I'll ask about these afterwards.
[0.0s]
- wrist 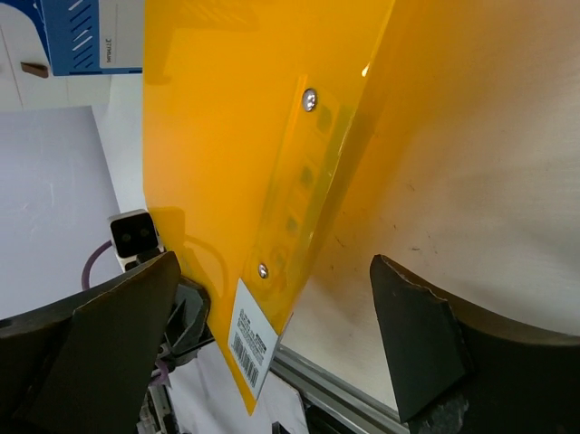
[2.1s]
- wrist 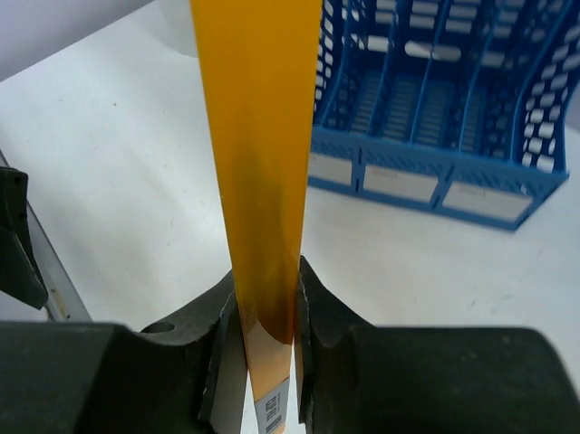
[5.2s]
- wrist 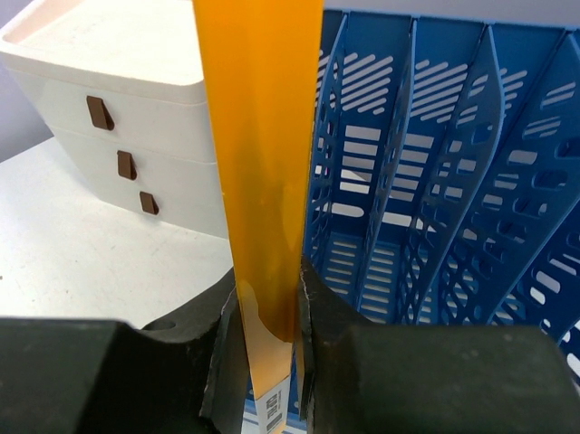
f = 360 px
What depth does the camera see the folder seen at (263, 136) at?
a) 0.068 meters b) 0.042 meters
a
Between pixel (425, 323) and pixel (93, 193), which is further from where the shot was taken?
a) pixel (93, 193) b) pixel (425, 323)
a
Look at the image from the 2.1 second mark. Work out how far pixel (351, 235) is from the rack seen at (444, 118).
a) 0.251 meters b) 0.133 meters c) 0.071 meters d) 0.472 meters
a
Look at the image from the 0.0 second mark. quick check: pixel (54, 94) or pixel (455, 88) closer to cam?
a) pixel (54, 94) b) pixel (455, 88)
b
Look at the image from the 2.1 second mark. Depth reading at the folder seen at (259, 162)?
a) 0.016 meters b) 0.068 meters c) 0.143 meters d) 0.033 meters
b
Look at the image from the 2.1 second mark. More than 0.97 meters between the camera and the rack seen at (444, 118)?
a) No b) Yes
a
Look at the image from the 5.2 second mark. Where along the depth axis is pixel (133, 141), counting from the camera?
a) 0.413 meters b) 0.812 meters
a
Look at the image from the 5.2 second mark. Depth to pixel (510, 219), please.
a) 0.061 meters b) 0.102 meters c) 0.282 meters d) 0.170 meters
c
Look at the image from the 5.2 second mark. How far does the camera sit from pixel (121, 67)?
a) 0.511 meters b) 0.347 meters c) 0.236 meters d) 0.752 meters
b
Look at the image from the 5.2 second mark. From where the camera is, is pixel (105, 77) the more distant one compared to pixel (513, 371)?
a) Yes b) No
a
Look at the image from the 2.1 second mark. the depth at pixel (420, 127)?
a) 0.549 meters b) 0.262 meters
a
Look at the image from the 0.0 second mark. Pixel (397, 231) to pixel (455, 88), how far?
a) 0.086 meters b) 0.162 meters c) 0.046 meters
a
